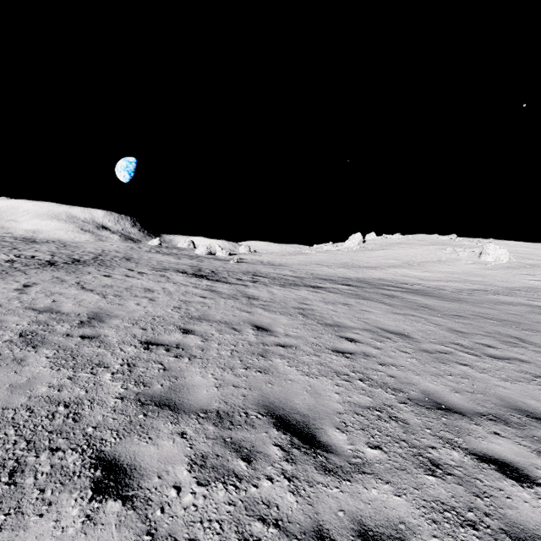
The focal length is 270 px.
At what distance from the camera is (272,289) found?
1410 cm

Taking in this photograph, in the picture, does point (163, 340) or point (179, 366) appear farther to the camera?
point (163, 340)

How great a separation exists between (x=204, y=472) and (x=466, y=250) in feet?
155

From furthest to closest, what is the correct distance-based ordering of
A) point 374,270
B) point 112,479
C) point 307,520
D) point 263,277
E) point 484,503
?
point 374,270 → point 263,277 → point 484,503 → point 112,479 → point 307,520

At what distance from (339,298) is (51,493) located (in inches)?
473

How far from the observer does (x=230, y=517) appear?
7.13 ft

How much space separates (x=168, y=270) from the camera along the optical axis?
63.2ft

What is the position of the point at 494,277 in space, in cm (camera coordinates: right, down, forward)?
(2197, 70, 2648)

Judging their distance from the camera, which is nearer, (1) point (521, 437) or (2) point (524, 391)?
(1) point (521, 437)

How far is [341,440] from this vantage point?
127 inches

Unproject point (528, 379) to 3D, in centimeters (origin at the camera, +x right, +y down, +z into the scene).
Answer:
(534, 226, 559)

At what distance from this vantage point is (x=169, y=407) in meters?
3.51

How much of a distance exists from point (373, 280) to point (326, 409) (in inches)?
848

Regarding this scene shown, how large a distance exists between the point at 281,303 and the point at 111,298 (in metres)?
6.02

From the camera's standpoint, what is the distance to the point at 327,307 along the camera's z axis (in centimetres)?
1091

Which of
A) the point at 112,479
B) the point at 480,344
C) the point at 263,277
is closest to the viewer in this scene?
the point at 112,479

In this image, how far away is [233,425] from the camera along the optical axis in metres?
3.29

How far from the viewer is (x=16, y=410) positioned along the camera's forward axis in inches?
124

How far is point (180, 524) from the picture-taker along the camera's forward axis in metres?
2.08

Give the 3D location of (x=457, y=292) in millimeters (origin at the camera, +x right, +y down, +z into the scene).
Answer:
(12935, 1548, 18688)

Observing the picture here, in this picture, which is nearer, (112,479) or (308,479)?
(112,479)

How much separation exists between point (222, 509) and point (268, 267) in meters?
29.3

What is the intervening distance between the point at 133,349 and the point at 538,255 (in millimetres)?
48583
